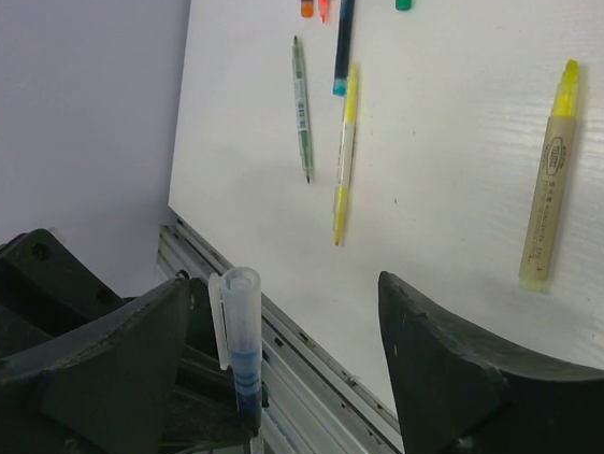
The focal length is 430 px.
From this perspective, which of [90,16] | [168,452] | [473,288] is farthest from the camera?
[90,16]

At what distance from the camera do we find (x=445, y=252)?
249 millimetres

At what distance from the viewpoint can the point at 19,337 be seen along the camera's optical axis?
0.157m

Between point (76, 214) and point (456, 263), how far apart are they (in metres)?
0.607

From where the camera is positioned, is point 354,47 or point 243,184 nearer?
point 354,47

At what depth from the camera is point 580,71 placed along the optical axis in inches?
7.44

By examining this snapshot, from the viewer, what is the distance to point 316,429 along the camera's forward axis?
1.141 feet

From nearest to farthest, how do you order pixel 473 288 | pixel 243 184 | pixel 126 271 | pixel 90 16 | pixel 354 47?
pixel 473 288 → pixel 354 47 → pixel 243 184 → pixel 90 16 → pixel 126 271

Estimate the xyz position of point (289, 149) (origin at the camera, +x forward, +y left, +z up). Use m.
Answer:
(0.395, 0.012, 0.072)

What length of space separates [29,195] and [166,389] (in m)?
0.617

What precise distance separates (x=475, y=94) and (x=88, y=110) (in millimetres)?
579

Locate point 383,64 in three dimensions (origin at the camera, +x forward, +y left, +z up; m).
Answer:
(0.294, -0.056, 0.113)

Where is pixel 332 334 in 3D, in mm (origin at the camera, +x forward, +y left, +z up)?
(336, -24, -85)

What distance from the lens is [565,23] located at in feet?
0.640

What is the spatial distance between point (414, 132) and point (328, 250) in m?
0.118

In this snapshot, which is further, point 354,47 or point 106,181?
point 106,181

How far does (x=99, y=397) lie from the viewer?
83 mm

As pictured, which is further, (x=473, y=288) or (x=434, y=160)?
(x=434, y=160)

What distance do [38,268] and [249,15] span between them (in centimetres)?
39.3

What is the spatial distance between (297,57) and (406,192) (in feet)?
0.595

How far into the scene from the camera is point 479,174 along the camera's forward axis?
23.1 centimetres

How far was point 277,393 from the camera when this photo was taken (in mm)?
400

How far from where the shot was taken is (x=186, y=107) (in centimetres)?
64.9
